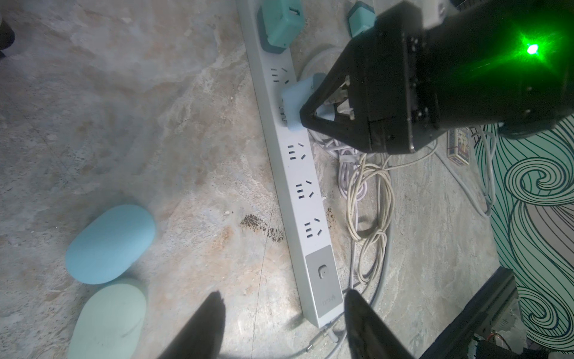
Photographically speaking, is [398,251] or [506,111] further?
[398,251]

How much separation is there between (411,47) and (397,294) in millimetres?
348

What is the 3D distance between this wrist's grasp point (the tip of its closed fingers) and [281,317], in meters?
0.17

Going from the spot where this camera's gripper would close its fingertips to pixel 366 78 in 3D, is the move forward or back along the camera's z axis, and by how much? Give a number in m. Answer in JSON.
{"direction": "forward", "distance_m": 0.025}

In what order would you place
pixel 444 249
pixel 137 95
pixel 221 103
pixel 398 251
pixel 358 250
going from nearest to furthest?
pixel 137 95 < pixel 221 103 < pixel 358 250 < pixel 398 251 < pixel 444 249

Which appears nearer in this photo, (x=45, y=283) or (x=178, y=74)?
(x=45, y=283)

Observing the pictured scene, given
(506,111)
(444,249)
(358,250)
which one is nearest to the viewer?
(506,111)

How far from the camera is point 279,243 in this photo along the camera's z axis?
24.3 centimetres

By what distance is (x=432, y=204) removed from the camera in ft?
1.34

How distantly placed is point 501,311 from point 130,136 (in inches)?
32.03

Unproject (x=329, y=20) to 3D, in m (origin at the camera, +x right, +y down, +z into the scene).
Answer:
(0.076, -0.246, 0.324)

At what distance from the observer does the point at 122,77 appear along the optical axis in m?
0.19

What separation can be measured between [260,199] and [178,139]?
0.343 ft

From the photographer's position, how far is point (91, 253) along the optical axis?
0.15 meters

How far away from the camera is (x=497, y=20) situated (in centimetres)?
9.0

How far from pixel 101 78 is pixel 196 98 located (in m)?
0.08

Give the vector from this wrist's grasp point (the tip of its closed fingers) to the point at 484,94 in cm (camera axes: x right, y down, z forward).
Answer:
(9.6, -9.0, 0.1)

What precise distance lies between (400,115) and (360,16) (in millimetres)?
312

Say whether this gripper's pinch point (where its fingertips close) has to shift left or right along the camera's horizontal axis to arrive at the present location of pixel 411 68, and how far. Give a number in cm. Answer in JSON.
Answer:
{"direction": "right", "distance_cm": 6.6}

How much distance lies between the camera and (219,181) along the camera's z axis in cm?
21.8

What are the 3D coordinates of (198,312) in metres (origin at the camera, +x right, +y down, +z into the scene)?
(-0.032, 0.047, 0.078)

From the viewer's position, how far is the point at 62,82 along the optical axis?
171 mm

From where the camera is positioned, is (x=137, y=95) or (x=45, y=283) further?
(x=137, y=95)

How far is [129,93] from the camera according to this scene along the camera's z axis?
191mm

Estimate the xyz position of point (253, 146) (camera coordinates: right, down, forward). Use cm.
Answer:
(-3.6, -4.1, 24.0)

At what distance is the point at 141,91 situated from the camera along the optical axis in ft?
0.64

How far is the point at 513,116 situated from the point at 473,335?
536 mm
